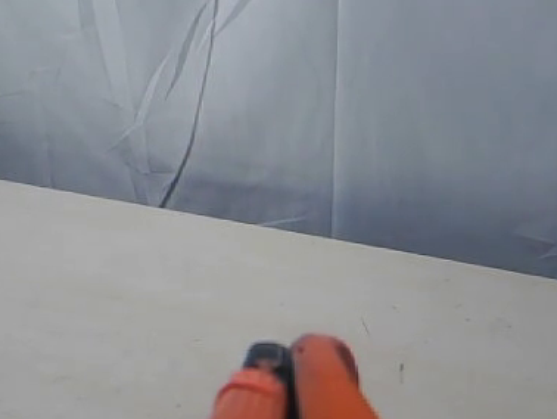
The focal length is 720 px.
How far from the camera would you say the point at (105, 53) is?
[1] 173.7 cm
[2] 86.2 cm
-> 2
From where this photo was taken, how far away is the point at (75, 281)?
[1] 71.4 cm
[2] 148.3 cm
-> 1
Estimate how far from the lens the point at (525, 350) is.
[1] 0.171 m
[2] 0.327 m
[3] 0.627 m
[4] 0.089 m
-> 3
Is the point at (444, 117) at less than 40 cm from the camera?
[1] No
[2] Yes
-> 1
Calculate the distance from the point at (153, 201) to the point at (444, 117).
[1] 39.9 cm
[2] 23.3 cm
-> 1
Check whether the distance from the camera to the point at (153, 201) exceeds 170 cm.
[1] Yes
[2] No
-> 2
